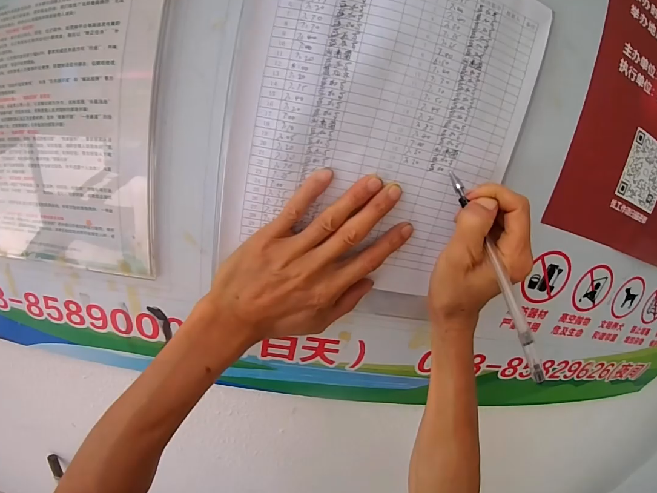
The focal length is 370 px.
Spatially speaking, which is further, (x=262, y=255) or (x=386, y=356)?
(x=386, y=356)

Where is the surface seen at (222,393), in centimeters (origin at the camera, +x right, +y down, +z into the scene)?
(-12.4, 17.0, 39.7)

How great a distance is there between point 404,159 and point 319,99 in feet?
0.246

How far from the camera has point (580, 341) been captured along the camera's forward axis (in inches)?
15.10

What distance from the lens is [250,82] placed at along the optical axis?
0.747ft

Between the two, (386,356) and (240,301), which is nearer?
(240,301)

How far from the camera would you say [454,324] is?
274 mm

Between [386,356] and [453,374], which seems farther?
[386,356]

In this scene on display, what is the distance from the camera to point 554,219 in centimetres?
30.0

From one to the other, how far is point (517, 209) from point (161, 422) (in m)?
0.289

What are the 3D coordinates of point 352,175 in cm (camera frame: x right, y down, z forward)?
(1.8, -5.1, 26.7)

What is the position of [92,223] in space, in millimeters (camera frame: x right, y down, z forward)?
(-197, -24, 266)

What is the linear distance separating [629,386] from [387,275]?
21.40 inches

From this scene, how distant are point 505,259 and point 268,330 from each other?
18.8cm

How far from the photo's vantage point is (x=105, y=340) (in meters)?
0.337

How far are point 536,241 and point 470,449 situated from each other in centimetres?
20.5

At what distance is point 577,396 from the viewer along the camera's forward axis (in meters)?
0.445

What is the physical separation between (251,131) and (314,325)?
15.6 centimetres

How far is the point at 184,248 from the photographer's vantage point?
293 mm

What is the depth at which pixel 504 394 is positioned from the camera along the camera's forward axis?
1.378ft

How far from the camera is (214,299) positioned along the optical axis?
0.280m
